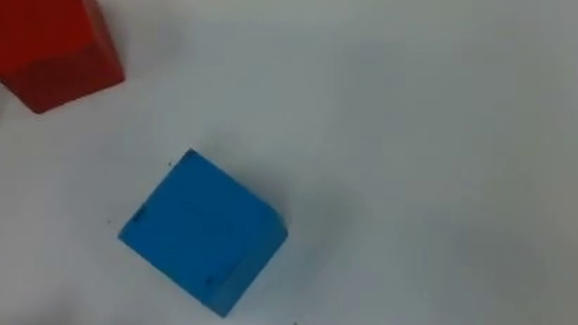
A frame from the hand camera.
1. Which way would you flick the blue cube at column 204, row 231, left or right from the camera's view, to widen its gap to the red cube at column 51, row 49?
Right
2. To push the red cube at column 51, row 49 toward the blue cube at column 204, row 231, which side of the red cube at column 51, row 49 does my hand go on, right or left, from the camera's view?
Left
